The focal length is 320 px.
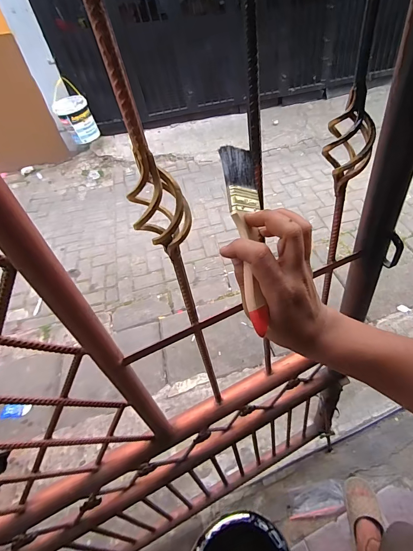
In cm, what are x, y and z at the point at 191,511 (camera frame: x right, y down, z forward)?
(-3.2, 75.6, 116.8)

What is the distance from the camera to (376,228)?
0.480m

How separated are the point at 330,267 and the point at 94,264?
2186mm

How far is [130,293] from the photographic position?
7.307ft

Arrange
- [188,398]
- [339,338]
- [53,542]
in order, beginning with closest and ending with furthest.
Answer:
[339,338] → [53,542] → [188,398]

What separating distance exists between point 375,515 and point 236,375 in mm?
805

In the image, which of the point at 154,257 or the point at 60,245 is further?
the point at 60,245

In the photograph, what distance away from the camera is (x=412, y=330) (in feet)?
5.291

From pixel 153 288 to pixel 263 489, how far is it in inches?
51.45

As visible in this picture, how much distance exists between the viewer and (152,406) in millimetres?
601

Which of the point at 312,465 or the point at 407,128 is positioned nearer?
the point at 407,128

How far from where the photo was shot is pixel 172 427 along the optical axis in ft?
2.184

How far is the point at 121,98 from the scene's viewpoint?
24.2 cm

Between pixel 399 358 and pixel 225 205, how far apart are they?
8.052 feet

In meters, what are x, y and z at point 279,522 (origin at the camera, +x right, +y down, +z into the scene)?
(0.261, 0.821, 1.173)

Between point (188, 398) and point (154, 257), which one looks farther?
point (154, 257)

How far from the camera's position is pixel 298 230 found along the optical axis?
0.253 m

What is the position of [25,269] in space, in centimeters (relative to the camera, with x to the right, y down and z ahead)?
(-16.1, -0.9, 31.6)

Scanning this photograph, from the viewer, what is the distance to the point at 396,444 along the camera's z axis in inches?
48.94

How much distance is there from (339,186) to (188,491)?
129.6 cm

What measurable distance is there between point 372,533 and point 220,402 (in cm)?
76.9

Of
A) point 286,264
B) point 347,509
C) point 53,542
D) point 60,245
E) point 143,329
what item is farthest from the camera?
point 60,245

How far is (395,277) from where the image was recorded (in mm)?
1945
